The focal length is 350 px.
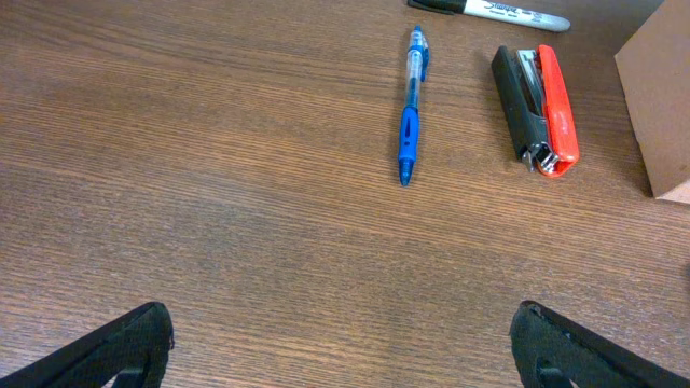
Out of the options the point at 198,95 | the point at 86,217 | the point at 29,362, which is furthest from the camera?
the point at 198,95

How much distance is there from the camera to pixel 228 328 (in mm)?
174

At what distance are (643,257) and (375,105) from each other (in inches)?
7.35

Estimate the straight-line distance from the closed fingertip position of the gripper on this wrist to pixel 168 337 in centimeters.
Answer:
4.8

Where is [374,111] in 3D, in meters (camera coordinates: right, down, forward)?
(0.019, -0.058, 0.242)

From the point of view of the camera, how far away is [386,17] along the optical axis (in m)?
0.29

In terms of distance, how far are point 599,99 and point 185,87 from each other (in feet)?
0.99

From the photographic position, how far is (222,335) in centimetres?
17.2

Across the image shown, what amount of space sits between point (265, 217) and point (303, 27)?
166 millimetres

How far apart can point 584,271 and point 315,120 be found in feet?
0.61

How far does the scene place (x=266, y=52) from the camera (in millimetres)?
264

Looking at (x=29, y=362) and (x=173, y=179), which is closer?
(x=29, y=362)

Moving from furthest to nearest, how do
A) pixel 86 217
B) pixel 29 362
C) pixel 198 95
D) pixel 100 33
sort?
pixel 100 33
pixel 198 95
pixel 86 217
pixel 29 362

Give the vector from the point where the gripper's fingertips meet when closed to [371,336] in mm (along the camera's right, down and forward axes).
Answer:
(13, 38, 80)

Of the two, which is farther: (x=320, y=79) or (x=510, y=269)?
(x=320, y=79)

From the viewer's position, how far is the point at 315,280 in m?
0.19

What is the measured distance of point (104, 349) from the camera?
0.07 m

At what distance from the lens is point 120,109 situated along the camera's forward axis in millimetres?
233

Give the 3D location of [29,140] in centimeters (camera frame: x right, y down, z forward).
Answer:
(-20.0, -3.4, 21.8)

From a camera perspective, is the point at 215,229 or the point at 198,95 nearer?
the point at 215,229

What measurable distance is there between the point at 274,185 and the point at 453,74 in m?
0.16

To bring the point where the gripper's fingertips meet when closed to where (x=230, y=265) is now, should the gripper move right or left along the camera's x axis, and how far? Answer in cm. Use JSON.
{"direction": "left", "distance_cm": 6.2}

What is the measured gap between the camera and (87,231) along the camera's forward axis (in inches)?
7.61

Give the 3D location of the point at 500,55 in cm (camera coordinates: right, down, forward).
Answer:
(11.2, -10.1, 25.2)

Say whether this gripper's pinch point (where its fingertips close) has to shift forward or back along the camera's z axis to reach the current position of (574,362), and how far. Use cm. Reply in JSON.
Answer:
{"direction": "back", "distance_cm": 2.4}

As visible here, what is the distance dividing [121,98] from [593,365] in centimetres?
28.2

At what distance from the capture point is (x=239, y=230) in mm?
198
